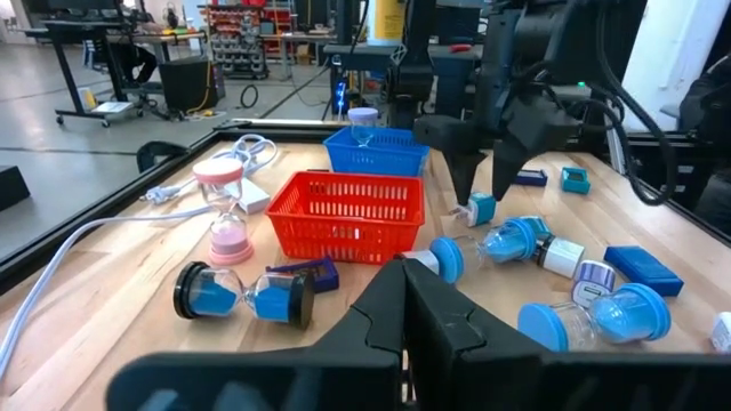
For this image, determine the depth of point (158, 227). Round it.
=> 43cm
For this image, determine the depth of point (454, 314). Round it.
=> 7cm
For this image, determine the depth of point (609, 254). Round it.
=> 38cm
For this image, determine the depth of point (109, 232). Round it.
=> 42cm
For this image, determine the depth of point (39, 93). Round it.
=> 459cm
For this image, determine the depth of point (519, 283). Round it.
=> 35cm
